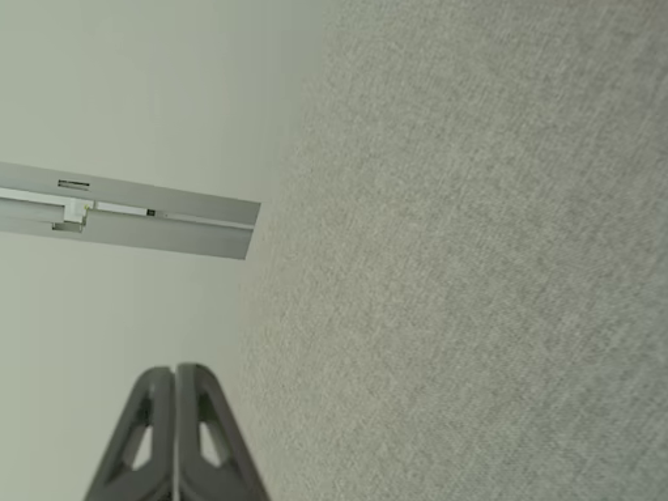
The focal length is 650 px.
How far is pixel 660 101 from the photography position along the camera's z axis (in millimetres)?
182

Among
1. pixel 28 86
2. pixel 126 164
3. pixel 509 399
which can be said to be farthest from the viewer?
pixel 126 164

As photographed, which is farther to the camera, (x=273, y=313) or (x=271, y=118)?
(x=271, y=118)

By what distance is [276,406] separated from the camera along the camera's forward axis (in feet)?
1.140

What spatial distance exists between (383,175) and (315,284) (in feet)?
0.223

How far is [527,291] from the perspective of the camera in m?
0.205

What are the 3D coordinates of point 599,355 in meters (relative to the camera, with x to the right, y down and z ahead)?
(0.064, 0.027, 0.181)

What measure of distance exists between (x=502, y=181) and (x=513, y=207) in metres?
0.011

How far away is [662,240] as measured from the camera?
0.569 feet

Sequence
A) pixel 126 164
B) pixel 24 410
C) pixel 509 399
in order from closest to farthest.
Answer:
pixel 509 399 < pixel 126 164 < pixel 24 410

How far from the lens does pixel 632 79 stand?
19.0cm

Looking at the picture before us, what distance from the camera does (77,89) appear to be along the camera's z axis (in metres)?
0.667

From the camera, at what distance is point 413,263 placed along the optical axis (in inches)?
10.04

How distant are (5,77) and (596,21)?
60.5 cm

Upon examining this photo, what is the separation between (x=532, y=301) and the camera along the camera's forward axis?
0.203 meters

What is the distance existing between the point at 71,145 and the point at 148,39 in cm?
13.9

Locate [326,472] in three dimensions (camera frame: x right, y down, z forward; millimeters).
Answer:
(-2, 97, 285)

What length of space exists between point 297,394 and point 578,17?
19.4cm

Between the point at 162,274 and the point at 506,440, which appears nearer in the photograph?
the point at 506,440

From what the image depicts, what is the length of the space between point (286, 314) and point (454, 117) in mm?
145

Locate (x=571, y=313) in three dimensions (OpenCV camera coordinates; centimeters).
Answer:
(6.0, 1.7, 19.0)

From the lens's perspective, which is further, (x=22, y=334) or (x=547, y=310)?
(x=22, y=334)

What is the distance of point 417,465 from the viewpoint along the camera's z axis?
231 mm
